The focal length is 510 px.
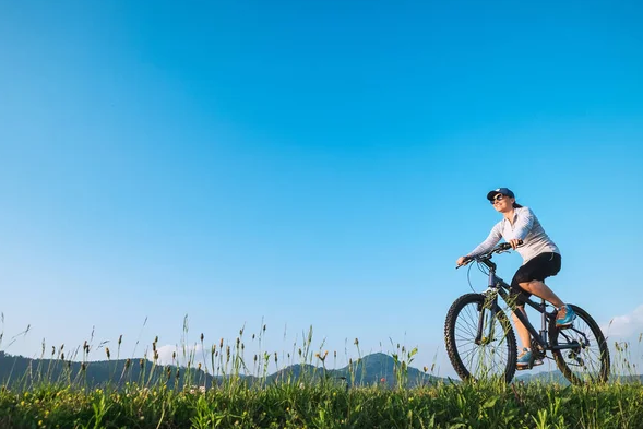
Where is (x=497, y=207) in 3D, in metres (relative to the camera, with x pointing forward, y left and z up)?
(7.76, -2.69, 0.10)

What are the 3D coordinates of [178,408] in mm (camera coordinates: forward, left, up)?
(4393, 1234, -1678)

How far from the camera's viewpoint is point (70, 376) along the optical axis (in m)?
5.27

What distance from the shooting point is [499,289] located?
712 centimetres

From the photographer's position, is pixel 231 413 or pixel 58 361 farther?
pixel 58 361

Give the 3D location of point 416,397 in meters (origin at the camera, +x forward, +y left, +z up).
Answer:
(5.00, -0.94, -1.81)

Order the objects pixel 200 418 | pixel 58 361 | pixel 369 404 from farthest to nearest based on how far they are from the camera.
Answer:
pixel 58 361, pixel 369 404, pixel 200 418

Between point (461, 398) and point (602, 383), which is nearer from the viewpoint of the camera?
point (461, 398)

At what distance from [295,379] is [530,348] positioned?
12.2 ft

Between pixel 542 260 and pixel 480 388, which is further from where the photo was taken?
pixel 542 260

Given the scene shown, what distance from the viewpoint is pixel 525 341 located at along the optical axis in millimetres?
7141

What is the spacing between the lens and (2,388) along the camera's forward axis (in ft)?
15.9

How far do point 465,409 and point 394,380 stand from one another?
1.14 meters

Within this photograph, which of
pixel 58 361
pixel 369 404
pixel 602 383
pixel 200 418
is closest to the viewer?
pixel 200 418

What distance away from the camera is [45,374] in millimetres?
5320

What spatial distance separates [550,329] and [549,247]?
4.12ft

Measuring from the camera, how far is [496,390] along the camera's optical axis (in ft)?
17.6

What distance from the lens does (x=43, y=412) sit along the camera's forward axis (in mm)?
4131

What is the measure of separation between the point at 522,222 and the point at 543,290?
1.10 metres

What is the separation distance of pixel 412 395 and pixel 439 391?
0.35 meters

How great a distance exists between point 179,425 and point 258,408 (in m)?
0.68

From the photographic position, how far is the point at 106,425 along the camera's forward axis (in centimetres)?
398

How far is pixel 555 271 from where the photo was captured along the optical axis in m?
7.58
